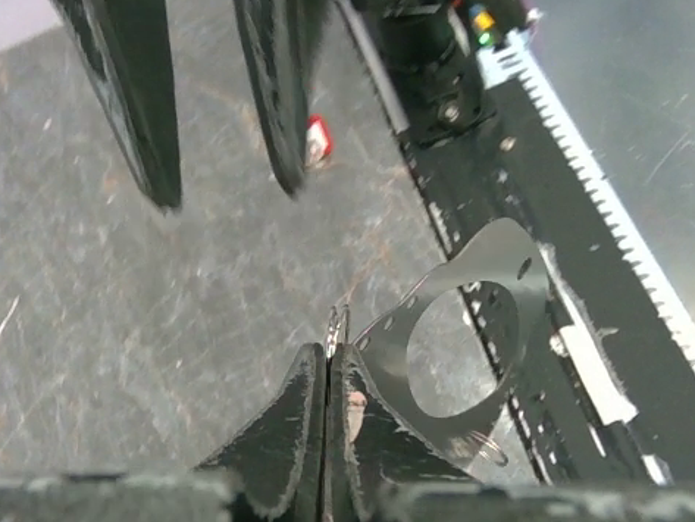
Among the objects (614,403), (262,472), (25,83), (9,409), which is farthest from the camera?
(25,83)

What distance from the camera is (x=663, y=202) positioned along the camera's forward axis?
45.9cm

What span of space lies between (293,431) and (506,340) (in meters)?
0.372

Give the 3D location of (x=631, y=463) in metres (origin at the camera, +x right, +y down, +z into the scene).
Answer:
(0.175, 0.125, 0.390)

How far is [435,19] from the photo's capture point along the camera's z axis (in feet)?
1.686

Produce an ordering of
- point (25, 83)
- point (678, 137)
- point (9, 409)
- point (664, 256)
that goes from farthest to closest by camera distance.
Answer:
point (25, 83)
point (9, 409)
point (678, 137)
point (664, 256)

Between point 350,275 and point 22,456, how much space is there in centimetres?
29.9

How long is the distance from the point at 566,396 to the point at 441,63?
0.964 feet

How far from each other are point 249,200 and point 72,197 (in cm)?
18.8

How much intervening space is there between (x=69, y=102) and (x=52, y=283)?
217 mm

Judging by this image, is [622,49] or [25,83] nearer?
[622,49]

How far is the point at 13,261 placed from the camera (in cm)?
59.1

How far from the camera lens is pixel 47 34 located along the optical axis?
73.4cm

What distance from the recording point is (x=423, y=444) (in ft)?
0.293

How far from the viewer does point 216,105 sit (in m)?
0.614

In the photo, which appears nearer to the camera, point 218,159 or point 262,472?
point 262,472

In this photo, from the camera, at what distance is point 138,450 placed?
18.66 inches

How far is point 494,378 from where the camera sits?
434 millimetres

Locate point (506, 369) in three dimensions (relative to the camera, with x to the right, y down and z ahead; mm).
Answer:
(108, 74, 433)

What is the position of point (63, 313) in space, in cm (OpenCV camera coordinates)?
(-24.8, 4.6, 54.9)

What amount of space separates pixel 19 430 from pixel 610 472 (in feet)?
1.464

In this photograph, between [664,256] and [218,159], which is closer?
[664,256]

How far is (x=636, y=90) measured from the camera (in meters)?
0.505
